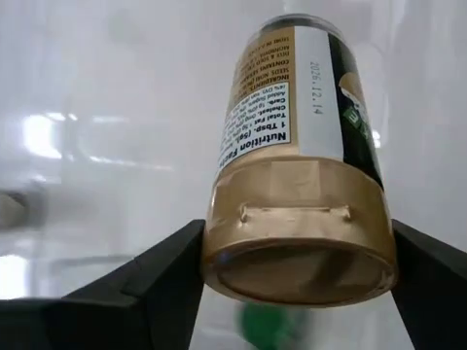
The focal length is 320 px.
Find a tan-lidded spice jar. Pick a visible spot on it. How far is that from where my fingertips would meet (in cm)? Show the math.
Where the fingertips would meet: pixel (295, 233), depth: about 11.0 cm
Tan-lidded spice jar: pixel (295, 146), depth: about 8.7 cm
Ahead = object depth - fingertip depth = 8.7 - 11.0 = -2.3 cm
Right of the fingertips: about -0.2 cm
Down from the fingertips: about -2.8 cm
Total distance = sqrt(ahead^2 + right^2 + down^2) = sqrt((-2.3)^2 + (-0.2)^2 + (-2.8)^2) = 3.6 cm
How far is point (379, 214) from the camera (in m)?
0.09
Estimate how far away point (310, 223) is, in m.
0.07
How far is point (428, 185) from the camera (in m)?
0.32
